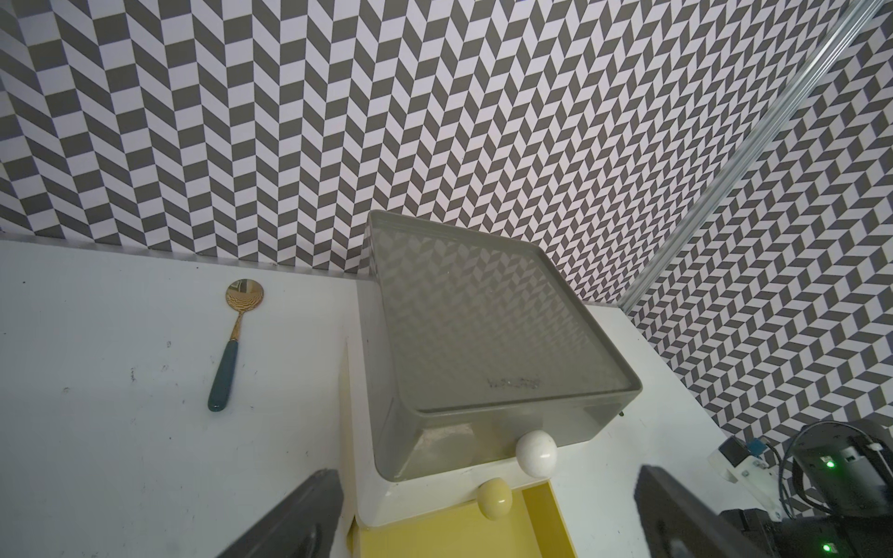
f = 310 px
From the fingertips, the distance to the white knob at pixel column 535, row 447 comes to 131 mm.
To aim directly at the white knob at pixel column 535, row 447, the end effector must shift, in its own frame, down.
